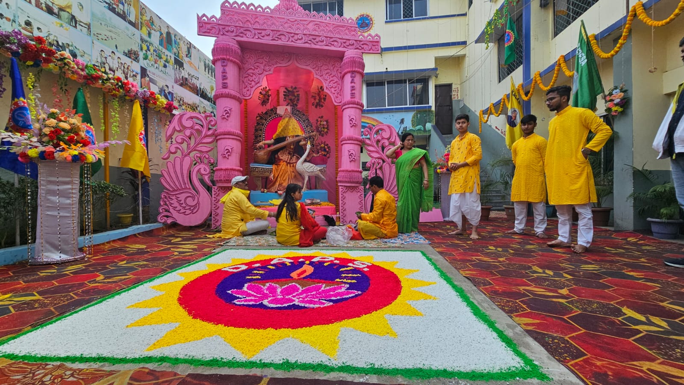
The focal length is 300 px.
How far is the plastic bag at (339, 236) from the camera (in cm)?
416.0
